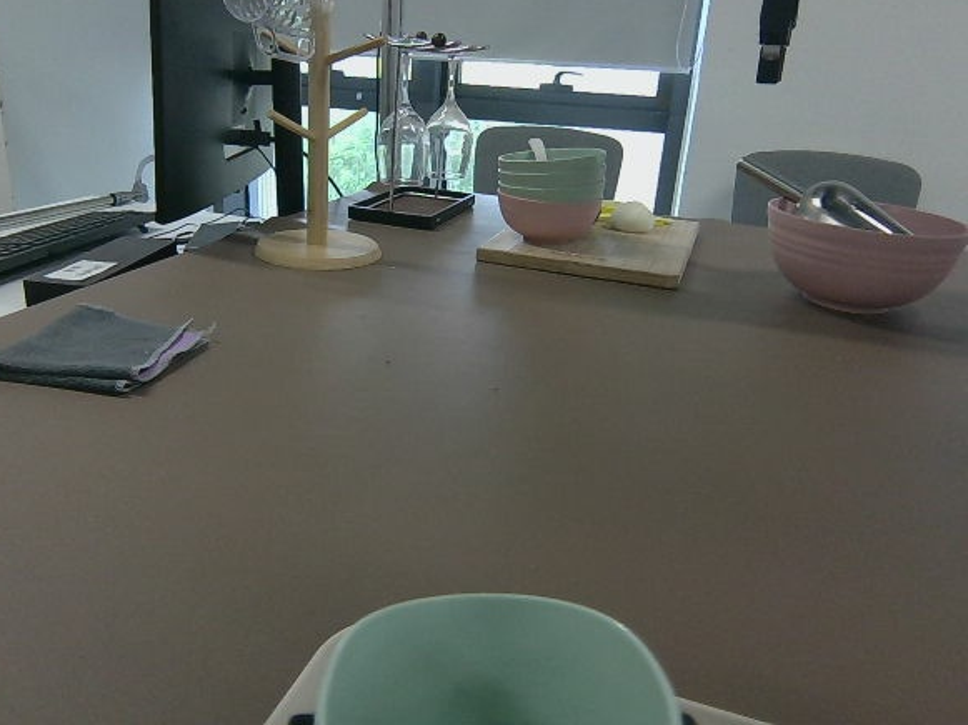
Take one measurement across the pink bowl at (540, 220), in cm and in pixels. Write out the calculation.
True span ≈ 11.0 cm
Edge pixels: (503, 217), (593, 223)
Span in the image = sqrt((593 - 503)^2 + (223 - 217)^2) = 90 px
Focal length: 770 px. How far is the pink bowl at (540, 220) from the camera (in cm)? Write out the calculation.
Depth = focal length * true span / span in the image = 770 * 11.0 / 90 = 94.1 cm
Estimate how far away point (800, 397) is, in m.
0.595
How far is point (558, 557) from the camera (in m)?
0.391
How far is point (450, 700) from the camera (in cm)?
18.2
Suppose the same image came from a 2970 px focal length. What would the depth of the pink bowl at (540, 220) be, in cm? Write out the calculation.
Depth = focal length * true span / span in the image = 2970 * 11.0 / 90 = 363.0 cm
